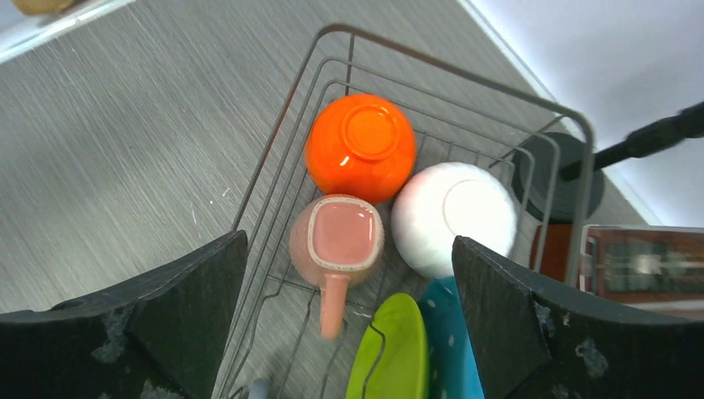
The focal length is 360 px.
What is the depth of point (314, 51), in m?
0.412
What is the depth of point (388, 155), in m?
0.309
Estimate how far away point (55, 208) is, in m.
0.341
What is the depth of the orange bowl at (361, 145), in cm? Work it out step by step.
Physical span ≈ 10.1 cm
Edge pixels: (308, 134), (415, 159)
Span in pixels = √((415 − 308)² + (159 − 134)²) = 110 px
Depth = focal length × physical span ÷ span in pixels = 360 × 10.1 ÷ 110 = 33.1 cm
